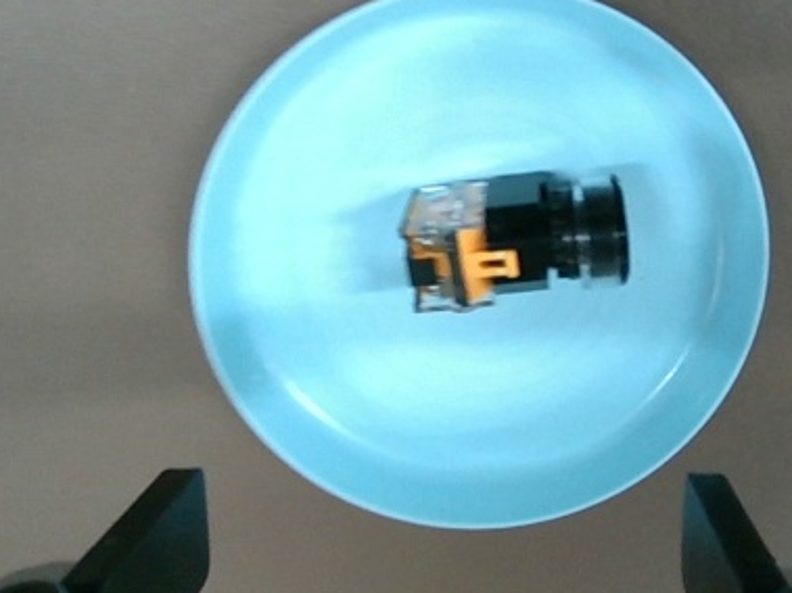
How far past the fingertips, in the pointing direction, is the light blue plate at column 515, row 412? roughly 5.0 in
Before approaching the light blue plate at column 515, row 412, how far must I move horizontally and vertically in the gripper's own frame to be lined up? right: 0.7 in / down: 0.8 in
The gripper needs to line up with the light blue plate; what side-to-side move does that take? right: 0.7 in
